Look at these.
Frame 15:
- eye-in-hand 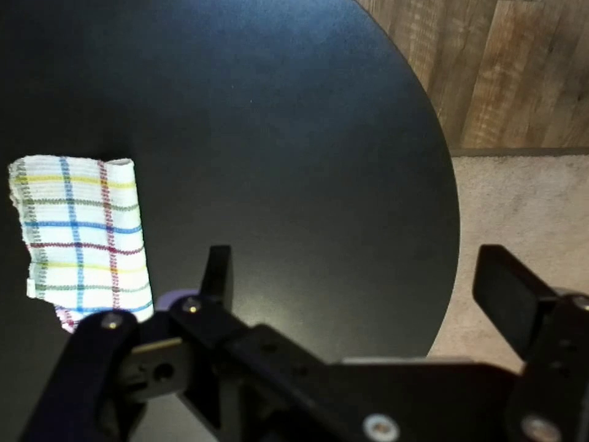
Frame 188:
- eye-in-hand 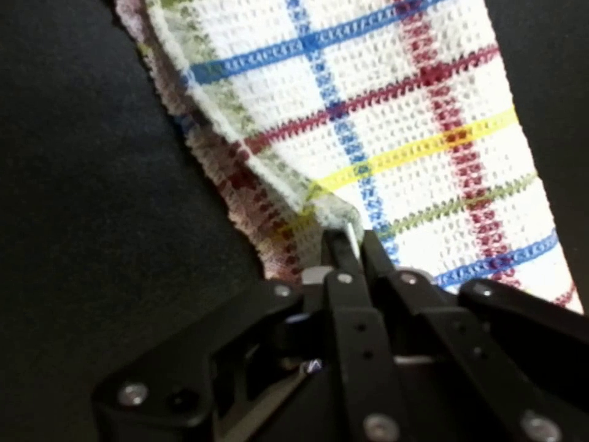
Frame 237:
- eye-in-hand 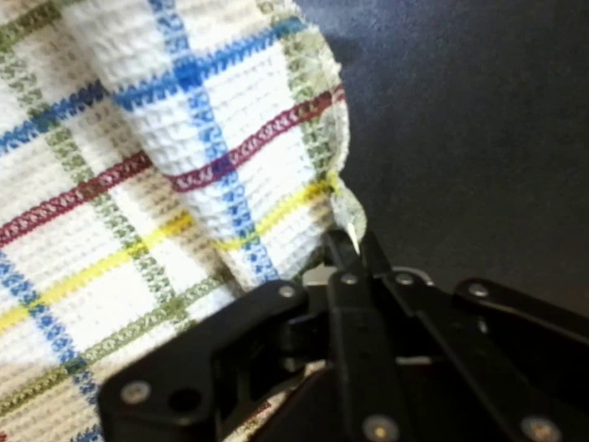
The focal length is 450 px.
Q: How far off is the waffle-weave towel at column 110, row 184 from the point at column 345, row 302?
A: Approximately 4.3 in.
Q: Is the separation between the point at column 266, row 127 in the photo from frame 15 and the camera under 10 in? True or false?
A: false
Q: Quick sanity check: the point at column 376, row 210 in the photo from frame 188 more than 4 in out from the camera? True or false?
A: true
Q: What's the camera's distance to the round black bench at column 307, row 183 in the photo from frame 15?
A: I'd say 22.3 in.
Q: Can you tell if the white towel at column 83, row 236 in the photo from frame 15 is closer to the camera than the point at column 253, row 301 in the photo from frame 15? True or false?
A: true
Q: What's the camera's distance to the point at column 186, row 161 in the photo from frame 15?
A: The camera is 20.4 in from the point at column 186, row 161 in the photo from frame 15.
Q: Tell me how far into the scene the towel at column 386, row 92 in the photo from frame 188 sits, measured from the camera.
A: It's about 7.3 in away.
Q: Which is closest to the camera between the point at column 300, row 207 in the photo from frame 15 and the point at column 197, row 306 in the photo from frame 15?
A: The point at column 197, row 306 in the photo from frame 15, by the look of it.
